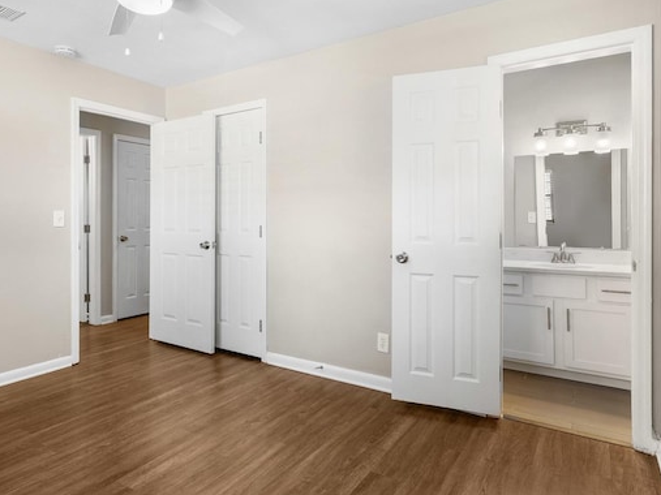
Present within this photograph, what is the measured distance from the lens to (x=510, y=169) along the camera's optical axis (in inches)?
159

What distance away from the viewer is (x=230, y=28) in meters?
2.26

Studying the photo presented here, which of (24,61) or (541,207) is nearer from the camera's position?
(24,61)

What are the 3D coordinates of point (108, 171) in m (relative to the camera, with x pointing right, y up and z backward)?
(-2.66, 0.91, -4.87)

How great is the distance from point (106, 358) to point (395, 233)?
2727mm

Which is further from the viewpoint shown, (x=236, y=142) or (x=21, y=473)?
(x=236, y=142)

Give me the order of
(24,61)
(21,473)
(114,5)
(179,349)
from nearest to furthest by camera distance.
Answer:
(21,473) < (114,5) < (24,61) < (179,349)

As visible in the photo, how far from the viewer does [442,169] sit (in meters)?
2.70

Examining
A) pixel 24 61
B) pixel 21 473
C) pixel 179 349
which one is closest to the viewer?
pixel 21 473

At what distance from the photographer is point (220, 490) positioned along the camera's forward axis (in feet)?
6.06

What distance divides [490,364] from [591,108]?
8.26 ft

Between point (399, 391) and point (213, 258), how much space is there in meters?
1.99

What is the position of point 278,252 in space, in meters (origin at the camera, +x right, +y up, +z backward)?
(-0.45, -0.04, -3.56)

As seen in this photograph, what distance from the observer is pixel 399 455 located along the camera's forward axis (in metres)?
2.19

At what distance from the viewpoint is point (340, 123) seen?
322 centimetres

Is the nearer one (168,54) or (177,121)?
(168,54)

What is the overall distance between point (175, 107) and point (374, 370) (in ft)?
10.4

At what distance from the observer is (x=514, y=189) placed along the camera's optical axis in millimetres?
4037

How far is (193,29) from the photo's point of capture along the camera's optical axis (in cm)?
290

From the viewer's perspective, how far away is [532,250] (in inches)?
155

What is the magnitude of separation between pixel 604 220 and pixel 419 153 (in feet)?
6.52

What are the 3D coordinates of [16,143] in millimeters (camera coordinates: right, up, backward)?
(-2383, 786, -3026)

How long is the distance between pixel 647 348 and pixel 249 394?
2.33m
